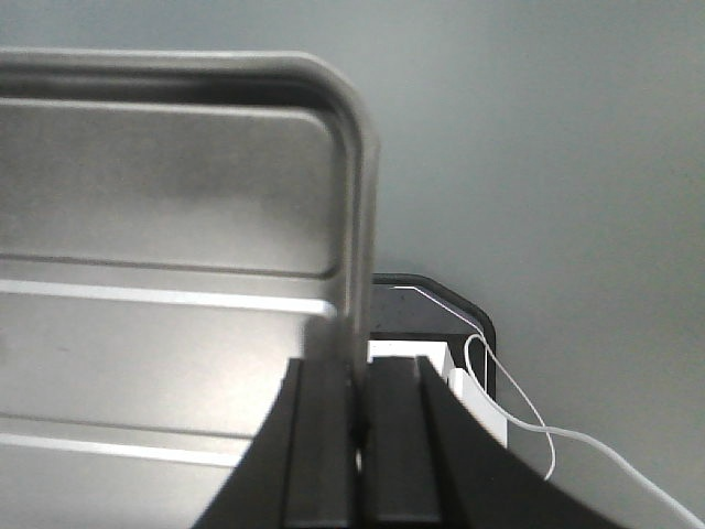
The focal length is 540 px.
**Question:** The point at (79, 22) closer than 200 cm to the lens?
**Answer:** Yes.

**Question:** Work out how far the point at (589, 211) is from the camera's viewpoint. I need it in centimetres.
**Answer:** 89.7 cm.

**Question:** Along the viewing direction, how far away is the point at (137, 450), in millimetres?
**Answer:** 172 mm.

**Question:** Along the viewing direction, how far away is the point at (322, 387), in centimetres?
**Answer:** 10.8 cm.

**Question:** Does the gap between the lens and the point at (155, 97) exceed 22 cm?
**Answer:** No.

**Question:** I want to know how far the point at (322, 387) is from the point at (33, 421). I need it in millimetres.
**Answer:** 119 mm.

